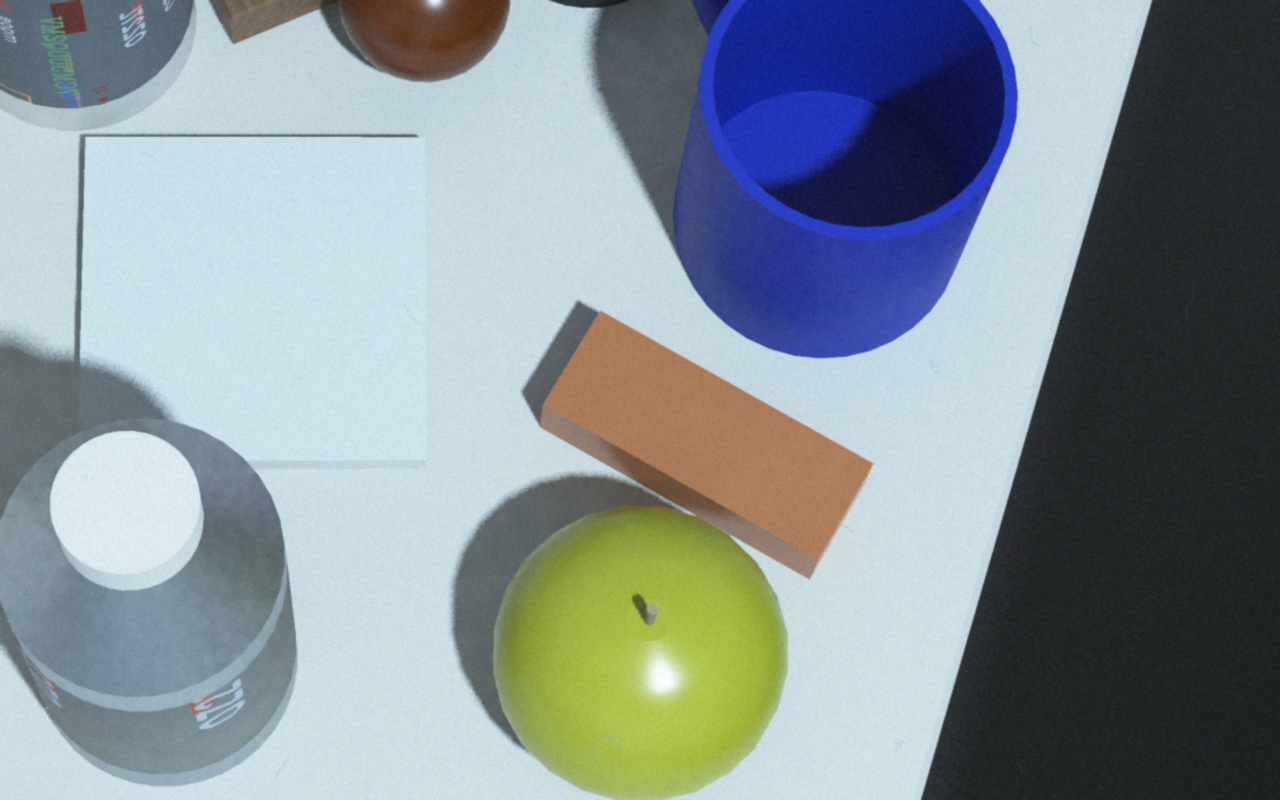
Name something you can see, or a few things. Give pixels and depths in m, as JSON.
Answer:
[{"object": "block", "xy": [704, 444], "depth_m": 0.849}, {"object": "bottle", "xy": [151, 599], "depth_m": 0.728}]

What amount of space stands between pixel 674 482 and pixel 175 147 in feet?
0.494

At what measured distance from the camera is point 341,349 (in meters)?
0.863

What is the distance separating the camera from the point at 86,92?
861mm

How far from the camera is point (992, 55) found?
0.817 meters

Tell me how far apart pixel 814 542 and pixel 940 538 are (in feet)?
0.127

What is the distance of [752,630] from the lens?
79.9cm

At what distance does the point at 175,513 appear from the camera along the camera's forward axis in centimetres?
71.4

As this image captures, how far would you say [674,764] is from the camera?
2.613 feet

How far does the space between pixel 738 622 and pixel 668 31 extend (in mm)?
179

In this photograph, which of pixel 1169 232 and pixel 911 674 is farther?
pixel 1169 232

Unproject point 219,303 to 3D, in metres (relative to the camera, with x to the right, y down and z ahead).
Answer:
(-0.103, -0.024, 0.864)

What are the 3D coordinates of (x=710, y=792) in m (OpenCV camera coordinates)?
(0.017, 0.093, 0.843)

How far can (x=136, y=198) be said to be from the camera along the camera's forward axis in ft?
2.858

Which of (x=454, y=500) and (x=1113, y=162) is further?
(x=1113, y=162)

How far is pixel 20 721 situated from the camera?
2.749 ft

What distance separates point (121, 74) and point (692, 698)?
0.212 metres
